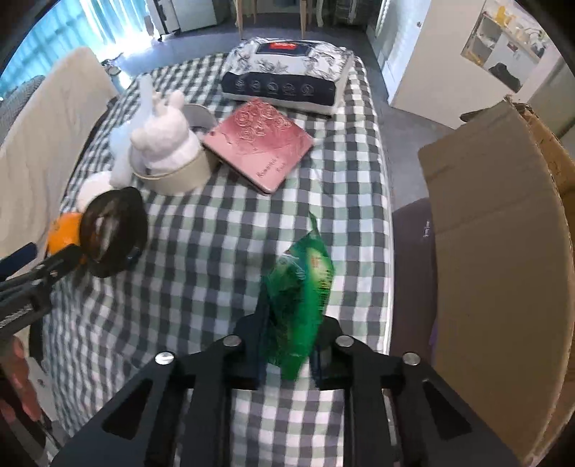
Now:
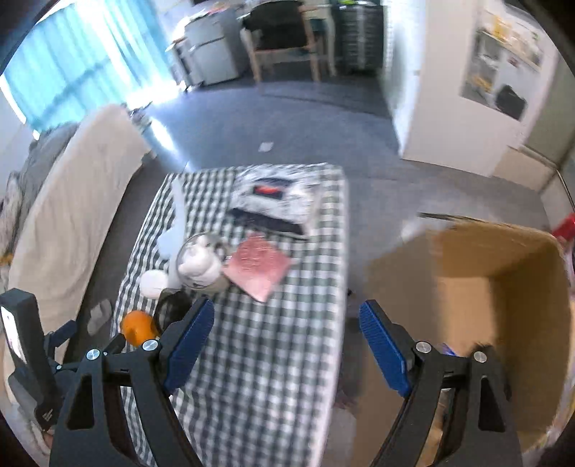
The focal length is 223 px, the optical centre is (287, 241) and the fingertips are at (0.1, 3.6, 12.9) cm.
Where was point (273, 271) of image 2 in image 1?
[286, 147]
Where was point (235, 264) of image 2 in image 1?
[226, 132]
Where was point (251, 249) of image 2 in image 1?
[252, 116]
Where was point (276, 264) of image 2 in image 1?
[291, 139]
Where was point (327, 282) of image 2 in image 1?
[369, 166]
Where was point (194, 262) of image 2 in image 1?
[159, 126]
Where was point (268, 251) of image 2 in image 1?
[279, 121]
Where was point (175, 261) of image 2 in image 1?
[128, 147]
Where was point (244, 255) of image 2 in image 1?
[243, 122]
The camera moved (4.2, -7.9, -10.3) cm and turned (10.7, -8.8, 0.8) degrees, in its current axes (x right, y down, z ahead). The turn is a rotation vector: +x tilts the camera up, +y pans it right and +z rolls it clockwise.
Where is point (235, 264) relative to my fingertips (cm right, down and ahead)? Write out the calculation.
Same point in image 1: (226, 132)
Lens distortion: too large to triangulate
Depth by eye ≈ 26.4 cm
Right of the camera ≈ -6.4 cm
Down from the camera ≈ 2.9 cm
Offset = (right, down, depth) - fingertips = (-6.4, 2.9, 26.4) - (0.1, 3.6, 12.9) = (-6.5, -0.7, 13.5) cm
Is that point where the fingertips would close? no
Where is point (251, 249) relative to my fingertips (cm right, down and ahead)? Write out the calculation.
Same point in image 1: (252, 116)
Lens distortion: too large to triangulate
Depth by eye ≈ 27.6 cm
Right of the camera = (x - centre x) × depth / focal length = (251 - 287) × 27.6 / 223 = -4.5 cm
Down from the camera = (y - centre y) × depth / focal length = (249 - 241) × 27.6 / 223 = 1.0 cm
Offset = (right, down, depth) - fingertips = (-4.5, 1.0, 27.6) - (0.1, 3.6, 12.9) = (-4.6, -2.6, 14.7) cm
Is that point where the fingertips would close? no
